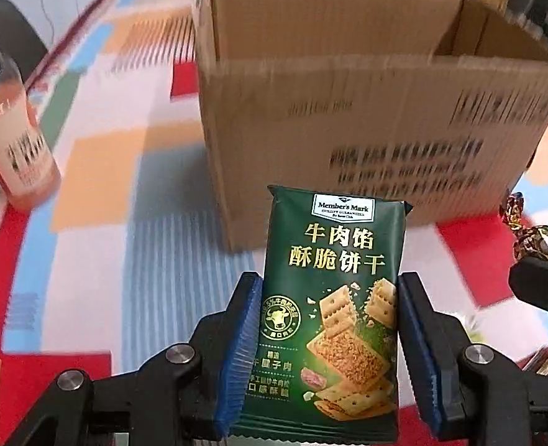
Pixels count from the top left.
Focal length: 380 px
The green cracker packet at (x=330, y=317) — depth?
1: 11.2 cm 2: 24.4 cm 3: 2.3 cm 4: 5.1 cm
Answer: 1
Which would the camera see as farther away: the point at (x=436, y=327) or the point at (x=114, y=332)?
1: the point at (x=114, y=332) 2: the point at (x=436, y=327)
Answer: 1
Please tell me the depth of the point at (x=75, y=231) as seen from the camera.
1: 29.9 cm 2: 46.3 cm
Answer: 1
Is the gap between the camera and the point at (x=322, y=33) smaller than 60 cm?
1: Yes 2: No
Answer: 1
How distant is the point at (x=227, y=124) from the green cracker packet at (x=330, y=317)?
1: 5.8 cm 2: 11.4 cm 3: 22.3 cm
Answer: 2
Answer this for the image: the point at (x=442, y=53) closer to the camera than the point at (x=237, y=199)?
1: Yes 2: No
Answer: 2
The point at (x=322, y=33) to the point at (x=436, y=327), how far?
1: 27.6 cm 2: 54.3 cm
Answer: 1
Based on this photo, what's the distance between the point at (x=442, y=53) and the point at (x=75, y=231)?
1: 11.2 cm 2: 20.4 cm 3: 6.1 cm 4: 37.2 cm
Answer: 4
